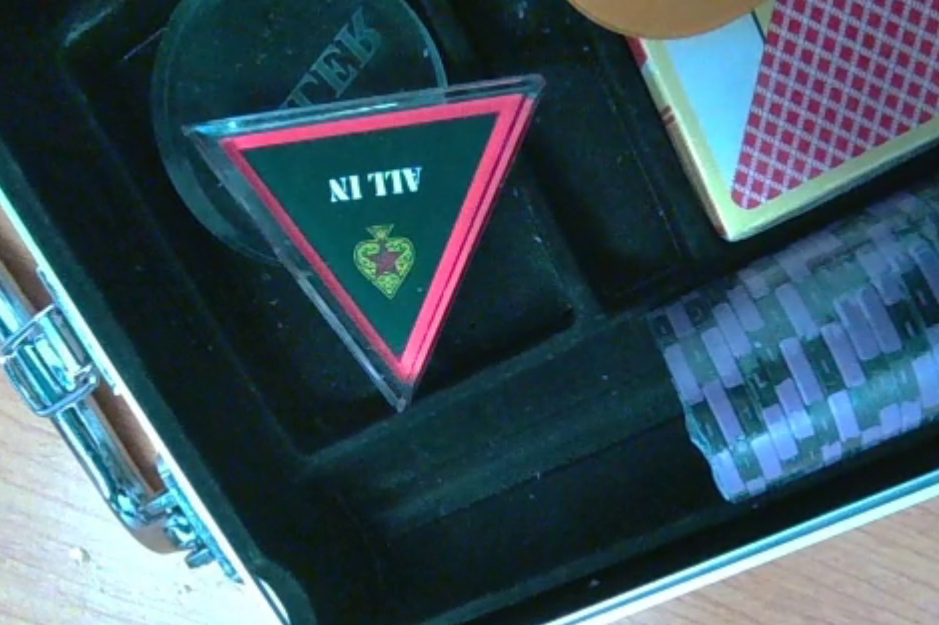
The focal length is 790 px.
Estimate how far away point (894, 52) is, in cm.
12.8
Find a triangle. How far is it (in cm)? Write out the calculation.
Location: (378, 194)
Opposite edges: (307, 274), (533, 115)
Span in the image = √((533 - 307)² + (274 - 115)²) = 276 px
Physical span ≈ 5.4 cm
Depth = focal length · physical span / span in the image = 790 · 5.4 / 276 = 15.5 cm
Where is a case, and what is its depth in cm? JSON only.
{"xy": [538, 502], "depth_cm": 17.7}
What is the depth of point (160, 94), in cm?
16.0
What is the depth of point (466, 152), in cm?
14.9
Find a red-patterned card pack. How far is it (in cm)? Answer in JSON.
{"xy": [886, 48], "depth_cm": 12.8}
